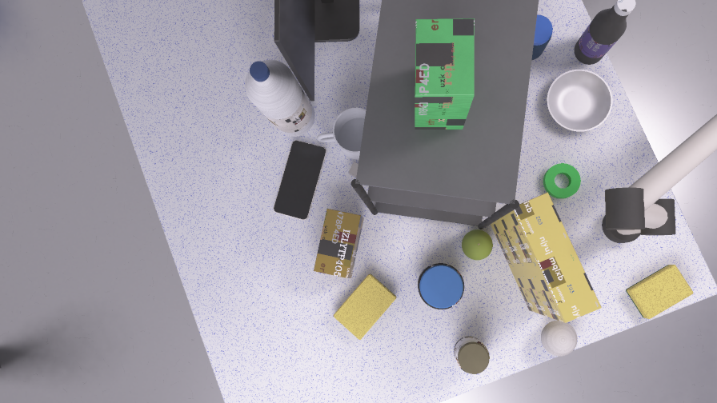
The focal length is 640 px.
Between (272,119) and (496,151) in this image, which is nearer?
(496,151)

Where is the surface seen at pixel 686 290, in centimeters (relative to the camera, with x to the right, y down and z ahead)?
(62.1, 16.9, 120.2)

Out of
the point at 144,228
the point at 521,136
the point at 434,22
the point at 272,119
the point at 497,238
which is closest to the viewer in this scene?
the point at 434,22

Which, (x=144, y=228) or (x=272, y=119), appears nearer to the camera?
(x=272, y=119)

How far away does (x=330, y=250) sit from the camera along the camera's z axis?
1.22 m

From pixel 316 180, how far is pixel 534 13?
1.917ft

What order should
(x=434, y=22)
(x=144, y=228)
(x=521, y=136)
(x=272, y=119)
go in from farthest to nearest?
(x=144, y=228) > (x=272, y=119) > (x=521, y=136) > (x=434, y=22)

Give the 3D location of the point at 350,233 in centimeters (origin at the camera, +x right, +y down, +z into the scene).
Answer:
(-1.5, 6.2, 122.2)

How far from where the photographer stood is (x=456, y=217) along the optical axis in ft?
4.19

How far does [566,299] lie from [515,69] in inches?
13.87

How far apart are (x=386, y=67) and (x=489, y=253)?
0.50 metres

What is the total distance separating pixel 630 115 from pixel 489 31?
0.54 m

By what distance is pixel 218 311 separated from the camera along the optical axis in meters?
1.31

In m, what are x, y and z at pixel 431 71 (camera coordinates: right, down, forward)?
(0.081, -0.144, 0.704)

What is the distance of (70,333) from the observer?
82.39 inches

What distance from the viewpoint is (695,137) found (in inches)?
38.07

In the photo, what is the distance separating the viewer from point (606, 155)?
50.09 inches

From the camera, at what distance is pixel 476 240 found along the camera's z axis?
1.22m

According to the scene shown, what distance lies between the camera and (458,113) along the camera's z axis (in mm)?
782

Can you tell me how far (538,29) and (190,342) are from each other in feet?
4.77

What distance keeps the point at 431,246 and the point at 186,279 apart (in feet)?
1.68

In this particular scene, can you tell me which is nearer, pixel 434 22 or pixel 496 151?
pixel 434 22

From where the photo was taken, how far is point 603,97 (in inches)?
50.04
